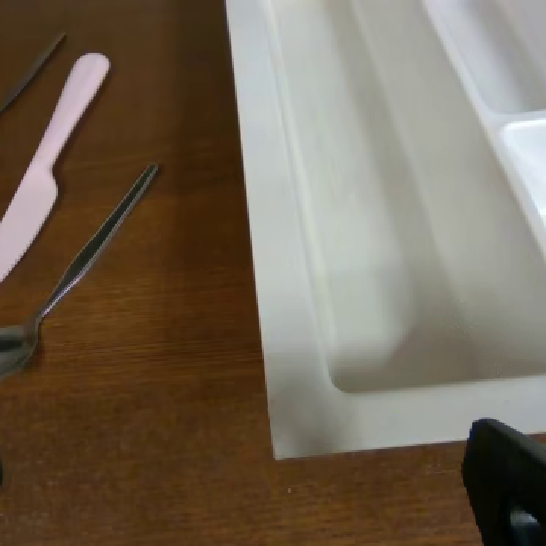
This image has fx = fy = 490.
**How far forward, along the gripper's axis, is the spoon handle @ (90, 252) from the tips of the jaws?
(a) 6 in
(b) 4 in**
a

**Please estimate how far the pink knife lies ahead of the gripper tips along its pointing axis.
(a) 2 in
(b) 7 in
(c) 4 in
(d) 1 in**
b

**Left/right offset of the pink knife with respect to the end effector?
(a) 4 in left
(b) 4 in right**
a

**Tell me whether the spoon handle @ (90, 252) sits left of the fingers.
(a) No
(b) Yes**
b

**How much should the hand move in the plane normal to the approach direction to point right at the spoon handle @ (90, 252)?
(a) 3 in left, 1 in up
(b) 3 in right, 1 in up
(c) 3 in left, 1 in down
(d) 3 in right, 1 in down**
c

